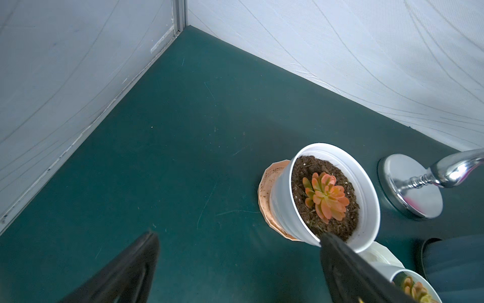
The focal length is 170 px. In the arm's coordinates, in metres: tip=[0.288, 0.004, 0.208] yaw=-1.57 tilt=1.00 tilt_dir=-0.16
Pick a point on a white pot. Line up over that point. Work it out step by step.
White pot: pixel (284, 211)
Spot straight below the gripper: (209, 246)
Gap right in the picture ~ 0.085 m
Gap up in the picture ~ 0.035 m
Picture right, in the arm's axes = (cos(yaw), sin(yaw)) = (cos(-1.57), sin(-1.57)) = (0.001, -1.000)
Picture up, in the arm's axes = (-sin(yaw), cos(yaw)) = (1.000, 0.001)
Move = gap right * picture right + gap up * picture up = 0.085 * (0.001, -1.000) + 0.035 * (1.000, 0.001) = (0.035, -0.085) m
Target = tip + move = (0.288, 0.004) + (0.035, -0.085) = (0.323, -0.081) m
Length of the move = sqrt(0.035**2 + (-0.085)**2) = 0.092 m
Already lined up (within 0.02 m)? 0.092 >= 0.02, so no
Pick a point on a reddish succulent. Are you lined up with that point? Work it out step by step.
Reddish succulent: pixel (325, 194)
Spot straight below the gripper: (209, 246)
Gap right in the picture ~ 0.132 m
Gap up in the picture ~ 0.054 m
Picture right, in the arm's axes = (cos(yaw), sin(yaw)) = (cos(-1.57), sin(-1.57)) = (0.001, -1.000)
Picture up, in the arm's axes = (-sin(yaw), cos(yaw)) = (1.000, 0.001)
Move = gap right * picture right + gap up * picture up = 0.132 * (0.001, -1.000) + 0.054 * (1.000, 0.001) = (0.054, -0.132) m
Target = tip + move = (0.288, 0.004) + (0.054, -0.132) = (0.342, -0.128) m
Length of the move = sqrt(0.054**2 + (-0.132)**2) = 0.143 m
Lined up (within 0.02 m)? 0.143 >= 0.02, so no
